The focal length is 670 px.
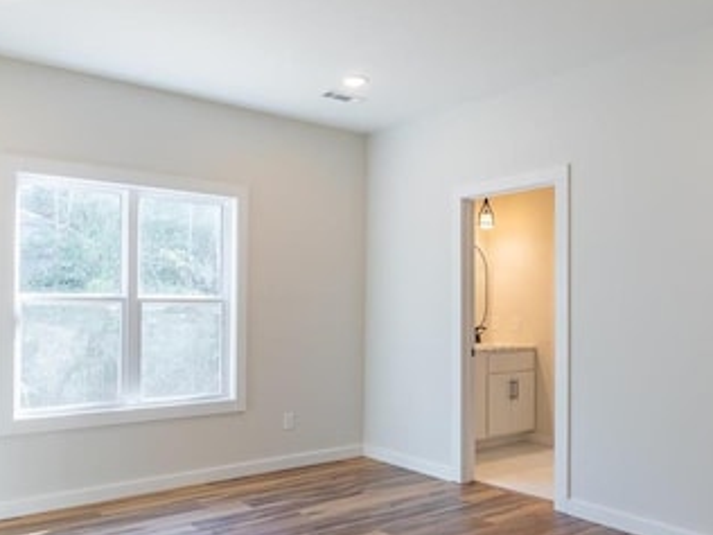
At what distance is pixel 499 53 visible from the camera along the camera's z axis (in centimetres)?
383

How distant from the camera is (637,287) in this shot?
3.71 metres

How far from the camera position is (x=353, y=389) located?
17.7 ft

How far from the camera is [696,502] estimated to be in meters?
3.42

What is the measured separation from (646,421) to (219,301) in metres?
2.85

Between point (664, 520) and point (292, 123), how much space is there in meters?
3.60

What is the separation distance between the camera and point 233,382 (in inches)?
186

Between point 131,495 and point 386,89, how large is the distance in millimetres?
3106

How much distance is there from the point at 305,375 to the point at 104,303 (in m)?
1.62

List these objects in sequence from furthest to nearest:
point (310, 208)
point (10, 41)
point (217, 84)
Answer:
point (310, 208), point (217, 84), point (10, 41)

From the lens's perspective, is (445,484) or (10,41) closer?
(10,41)

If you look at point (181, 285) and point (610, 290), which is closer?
point (610, 290)

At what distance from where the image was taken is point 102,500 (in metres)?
4.07

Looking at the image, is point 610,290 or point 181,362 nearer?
point 610,290

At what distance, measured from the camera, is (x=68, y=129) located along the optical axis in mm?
4080

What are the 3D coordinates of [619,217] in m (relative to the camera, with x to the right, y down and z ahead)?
(1.47, -0.27, 3.82)

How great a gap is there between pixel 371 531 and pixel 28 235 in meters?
2.65

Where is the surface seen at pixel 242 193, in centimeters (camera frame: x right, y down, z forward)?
(-82, -53, 480)

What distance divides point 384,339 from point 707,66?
114 inches

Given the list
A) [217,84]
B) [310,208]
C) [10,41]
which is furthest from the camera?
[310,208]

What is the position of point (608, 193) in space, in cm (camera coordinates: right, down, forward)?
(143, -42, 388)

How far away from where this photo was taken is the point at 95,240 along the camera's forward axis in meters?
4.23

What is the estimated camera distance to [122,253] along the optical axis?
4.31 meters
